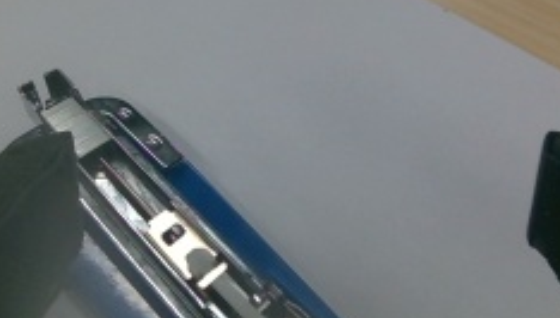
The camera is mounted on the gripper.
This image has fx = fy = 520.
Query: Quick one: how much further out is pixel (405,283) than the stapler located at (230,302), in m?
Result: approx. 0.040 m
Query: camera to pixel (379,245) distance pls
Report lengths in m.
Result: approx. 0.183 m
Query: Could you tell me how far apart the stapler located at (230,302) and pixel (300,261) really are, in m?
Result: approx. 0.047 m
